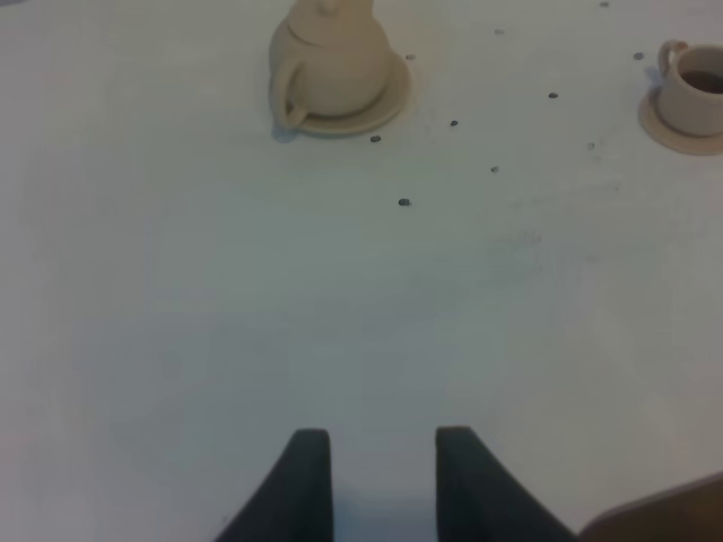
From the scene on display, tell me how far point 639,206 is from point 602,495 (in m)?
0.19

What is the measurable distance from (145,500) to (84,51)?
386 millimetres

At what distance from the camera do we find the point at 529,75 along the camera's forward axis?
0.52m

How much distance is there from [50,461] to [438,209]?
273 mm

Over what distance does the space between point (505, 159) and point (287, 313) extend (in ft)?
0.61

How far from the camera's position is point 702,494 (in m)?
0.34

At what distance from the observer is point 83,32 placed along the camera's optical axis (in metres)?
0.59

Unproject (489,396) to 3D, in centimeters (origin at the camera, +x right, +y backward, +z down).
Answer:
(7.1, -37.7, 7.1)

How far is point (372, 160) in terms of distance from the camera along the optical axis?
483 mm

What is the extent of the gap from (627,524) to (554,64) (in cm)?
33.8

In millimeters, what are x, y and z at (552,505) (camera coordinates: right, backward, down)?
(96, -344, 118)

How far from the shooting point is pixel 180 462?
0.37m

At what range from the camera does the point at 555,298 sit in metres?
0.41

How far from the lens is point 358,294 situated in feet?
1.38

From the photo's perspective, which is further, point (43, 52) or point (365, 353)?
point (43, 52)

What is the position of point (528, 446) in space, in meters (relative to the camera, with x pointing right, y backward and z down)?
(0.087, -0.360, 0.093)

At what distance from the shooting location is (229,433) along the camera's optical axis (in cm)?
37.5

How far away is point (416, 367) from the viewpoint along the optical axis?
1.278 ft

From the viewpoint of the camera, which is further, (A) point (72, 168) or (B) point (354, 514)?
(A) point (72, 168)

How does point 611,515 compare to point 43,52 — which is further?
point 43,52

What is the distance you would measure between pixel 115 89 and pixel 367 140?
0.21 meters
